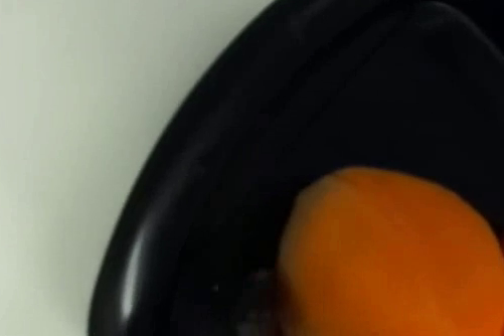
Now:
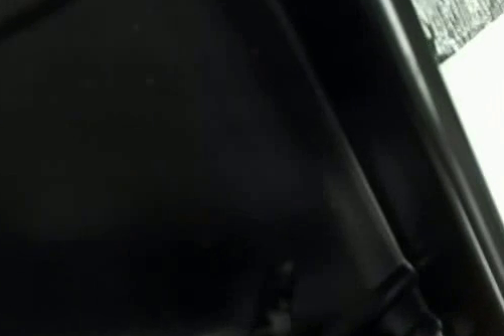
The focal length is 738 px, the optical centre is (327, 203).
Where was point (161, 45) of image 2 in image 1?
[401, 96]
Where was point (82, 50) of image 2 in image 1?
[347, 118]
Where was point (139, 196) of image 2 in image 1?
hidden
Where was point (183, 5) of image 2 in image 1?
[410, 59]
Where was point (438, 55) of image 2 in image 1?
out of view
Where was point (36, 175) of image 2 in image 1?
hidden
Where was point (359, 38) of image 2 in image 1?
out of view
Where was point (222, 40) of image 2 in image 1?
[445, 76]
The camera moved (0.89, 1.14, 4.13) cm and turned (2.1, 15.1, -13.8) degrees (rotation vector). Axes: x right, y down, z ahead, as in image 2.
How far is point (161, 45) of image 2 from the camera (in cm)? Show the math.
Match in image 1: (401, 96)
Lens distortion: small
Corrected for the turn = (401, 96) rotated by (-2.1, -15.1, 13.8) degrees = (227, 120)
Shift in y = 120 - 45 = 75 px
Pixels from centre = 120 - 203 = -83 px
Depth = (focal length * move down - pixels from centre * move ahead) / shift = (738 * 1.14 - (-83) * 4.13) / 75 = (841.32 - (-342.79)) / 75 = 1184.11 / 75 = 15.8 cm
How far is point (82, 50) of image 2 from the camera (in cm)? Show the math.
Match in image 1: (347, 118)
Lens distortion: small
Corrected for the turn = (347, 118) rotated by (-2.1, -15.1, 13.8) degrees = (169, 127)
Shift in x = 169 - 82 = 87 px
Pixels from centre = 169 - 327 = -158 px
Depth = (focal length * move right - pixels from centre * move ahead) / shift = (738 * 0.89 - (-158) * 4.13) / 87 = (656.82 - (-652.54)) / 87 = 1309.36 / 87 = 15.1 cm
